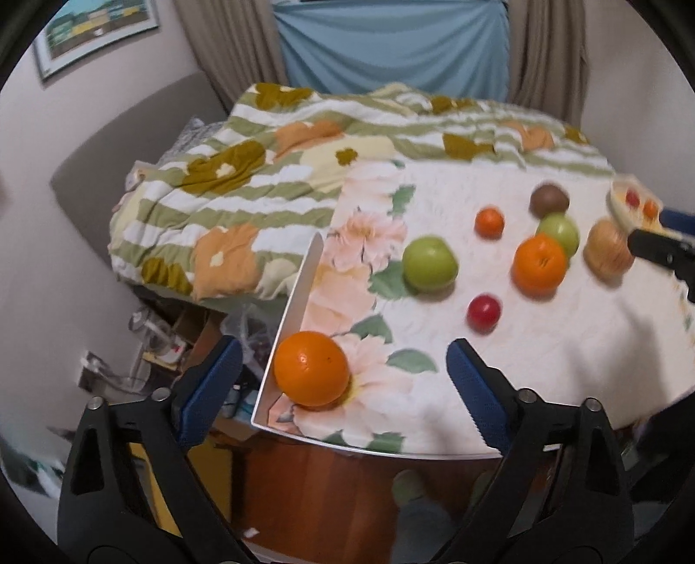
Q: Give a pixel on a green apple, and its distance along the optical axis in cm. (Use "N/A" if it's out of view.)
A: <430, 263>, 21.9 cm
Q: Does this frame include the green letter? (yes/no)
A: no
Q: Give the pixel coordinates of an orange. (Use "N/A" if it's out of view.)
A: <312, 369>
Q: Nearer to camera: point <309, 91>, or point <554, 287>?
A: point <554, 287>
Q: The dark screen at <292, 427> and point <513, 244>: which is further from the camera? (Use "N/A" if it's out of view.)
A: N/A
Q: Give the pixel coordinates of a small red fruit. (Use "N/A" if it's out of view.)
A: <482, 313>
